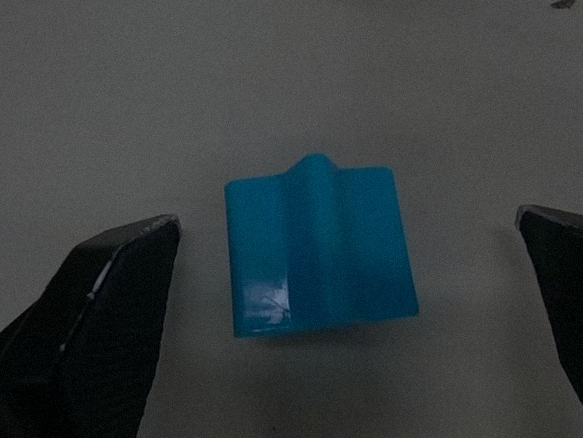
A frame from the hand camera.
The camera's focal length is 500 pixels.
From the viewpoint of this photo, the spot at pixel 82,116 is 11.4 centimeters away.
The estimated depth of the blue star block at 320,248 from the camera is 8.4 centimeters.
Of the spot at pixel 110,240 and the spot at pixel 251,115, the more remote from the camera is the spot at pixel 251,115.
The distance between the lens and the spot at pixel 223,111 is 11.5 centimeters.
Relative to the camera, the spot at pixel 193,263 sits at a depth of 10.5 centimeters.
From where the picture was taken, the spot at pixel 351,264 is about 8.6 centimeters away.
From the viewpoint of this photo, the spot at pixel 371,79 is 11.9 centimeters away.
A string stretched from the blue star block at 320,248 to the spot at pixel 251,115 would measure 4.5 centimeters.
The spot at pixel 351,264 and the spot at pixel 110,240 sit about 4.0 centimeters from each other.
